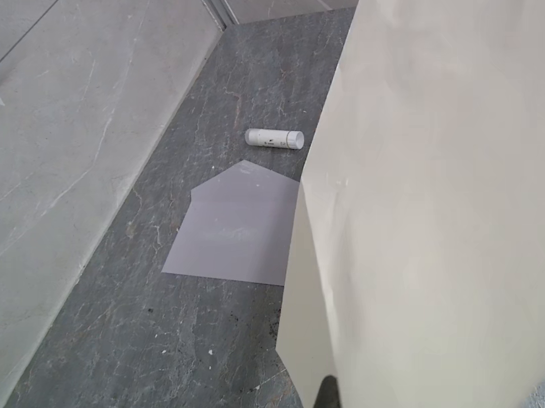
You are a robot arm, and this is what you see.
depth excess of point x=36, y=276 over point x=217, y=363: 18.0 centimetres
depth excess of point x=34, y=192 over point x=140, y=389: 13.6 centimetres
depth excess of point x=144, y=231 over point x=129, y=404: 14.7 centimetres
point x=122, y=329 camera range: 51.4 centimetres
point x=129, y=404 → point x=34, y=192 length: 32.8 centimetres
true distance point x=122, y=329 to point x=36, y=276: 17.9 centimetres
